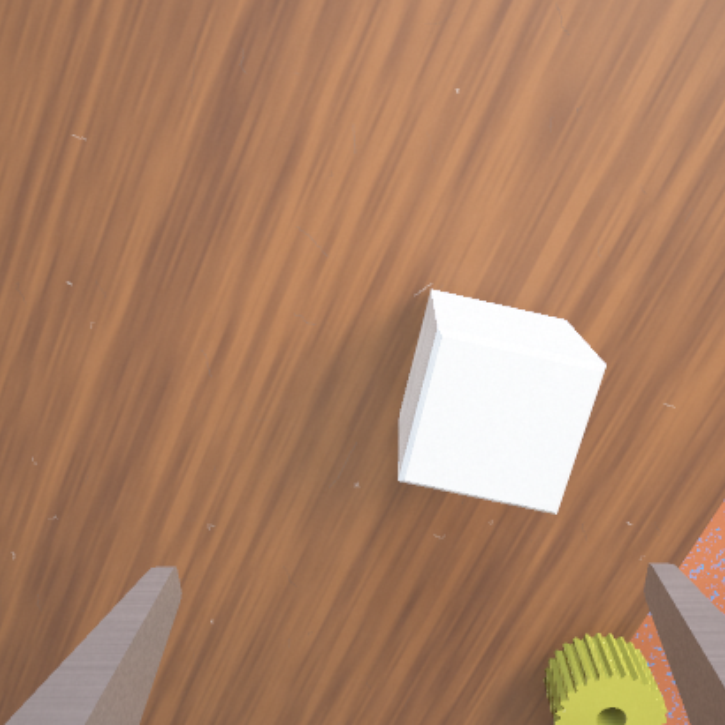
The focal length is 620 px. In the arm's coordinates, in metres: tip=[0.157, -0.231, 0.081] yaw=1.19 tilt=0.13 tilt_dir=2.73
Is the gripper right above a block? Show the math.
Block: pixel (496, 402)
Where the gripper would land: (409, 457)
Gap right in the image ≈ 0.016 m
Gap up in the image ≈ 0.029 m
Image right, in the arm's axes = (cos(yaw), sin(yaw)) = (cos(1.19), sin(1.19)) = (0.372, 0.928)
Image up, in the arm's axes = (-sin(yaw), cos(yaw)) = (-0.928, 0.372)
Move = gap right × image right + gap up × image up = 0.016 × (0.372, 0.928) + 0.029 × (-0.928, 0.372) = (-0.021, 0.026) m
New position = tip + move = (0.157, -0.231) + (-0.021, 0.026) = (0.136, -0.205) m
Length of the move = √((-0.021)² + 0.026²) = 0.033 m
Lined up (within 0.02 m)? 0.033 ≥ 0.02, so no
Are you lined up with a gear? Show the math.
Gear: pixel (602, 685)
Where the gripper would land: (409, 457)
Gap right in the image ≈ 0.049 m
Gap up in the image ≈ -0.058 m
Image right, in the arm's axes = (cos(yaw), sin(yaw)) = (cos(1.19), sin(1.19)) = (0.372, 0.928)
Image up, in the arm's axes = (-sin(yaw), cos(yaw)) = (-0.928, 0.372)
Move = gap right × image right + gap up × image up = 0.049 × (0.372, 0.928) + (-0.058) × (-0.928, 0.372) = (0.072, 0.024) m
New position = tip + move = (0.157, -0.231) + (0.072, 0.024) = (0.229, -0.207) m
Length of the move = √(0.072² + 0.024²) = 0.076 m
Lined up (within 0.02 m)? 0.076 ≥ 0.02, so no
